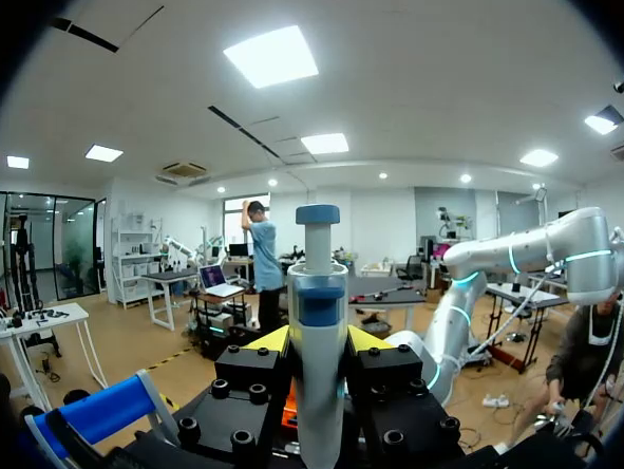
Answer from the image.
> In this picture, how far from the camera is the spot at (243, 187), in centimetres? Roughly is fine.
514 cm
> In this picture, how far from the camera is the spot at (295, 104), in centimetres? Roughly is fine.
205 cm
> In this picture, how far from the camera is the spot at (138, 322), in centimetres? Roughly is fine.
251 cm
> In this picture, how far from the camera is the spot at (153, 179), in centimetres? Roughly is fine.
382 cm
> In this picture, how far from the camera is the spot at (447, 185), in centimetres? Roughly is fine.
457 cm
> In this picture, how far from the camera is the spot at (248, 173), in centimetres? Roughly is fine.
416 cm
